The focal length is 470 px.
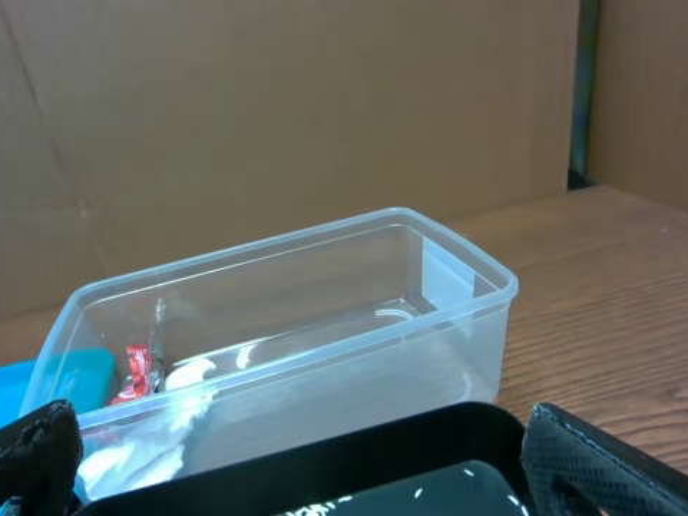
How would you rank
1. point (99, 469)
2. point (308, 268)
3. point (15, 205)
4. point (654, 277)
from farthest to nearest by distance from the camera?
1. point (15, 205)
2. point (654, 277)
3. point (308, 268)
4. point (99, 469)

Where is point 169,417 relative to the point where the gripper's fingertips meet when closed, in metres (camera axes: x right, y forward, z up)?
(-0.089, 0.158, -0.055)

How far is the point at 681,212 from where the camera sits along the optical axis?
0.599m

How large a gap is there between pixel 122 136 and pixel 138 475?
39.5 centimetres

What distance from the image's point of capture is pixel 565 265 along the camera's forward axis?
517 millimetres

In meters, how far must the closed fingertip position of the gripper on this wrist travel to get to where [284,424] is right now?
0.203

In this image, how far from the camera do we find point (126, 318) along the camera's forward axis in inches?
15.91

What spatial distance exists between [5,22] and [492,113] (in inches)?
22.78

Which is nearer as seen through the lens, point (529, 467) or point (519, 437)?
point (529, 467)

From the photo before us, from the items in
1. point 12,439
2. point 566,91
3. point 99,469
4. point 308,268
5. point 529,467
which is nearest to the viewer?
point 12,439

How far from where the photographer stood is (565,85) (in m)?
0.644

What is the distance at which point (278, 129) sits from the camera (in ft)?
1.857

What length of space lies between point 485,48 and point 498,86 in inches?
2.07

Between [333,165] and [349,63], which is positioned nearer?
[349,63]

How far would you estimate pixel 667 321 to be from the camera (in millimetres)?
413

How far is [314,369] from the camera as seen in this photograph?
269 millimetres

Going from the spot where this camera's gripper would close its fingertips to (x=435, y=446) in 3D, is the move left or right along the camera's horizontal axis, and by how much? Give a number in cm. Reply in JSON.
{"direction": "right", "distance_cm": 6.5}

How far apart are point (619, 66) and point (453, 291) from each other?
44.7 cm

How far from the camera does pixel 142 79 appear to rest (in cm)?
50.2

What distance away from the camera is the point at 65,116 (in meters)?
0.495

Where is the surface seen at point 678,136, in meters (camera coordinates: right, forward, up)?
(0.393, 0.584, 0.143)

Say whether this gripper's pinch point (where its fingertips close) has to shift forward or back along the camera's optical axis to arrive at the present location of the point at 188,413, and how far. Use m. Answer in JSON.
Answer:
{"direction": "forward", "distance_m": 0.161}

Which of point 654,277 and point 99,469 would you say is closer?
point 99,469

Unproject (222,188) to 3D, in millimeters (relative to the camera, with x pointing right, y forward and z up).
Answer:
(-154, 577, 88)

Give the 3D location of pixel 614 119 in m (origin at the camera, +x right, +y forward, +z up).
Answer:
(0.363, 0.660, 0.187)

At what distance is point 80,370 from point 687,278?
0.544 m

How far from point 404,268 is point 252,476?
0.253 meters
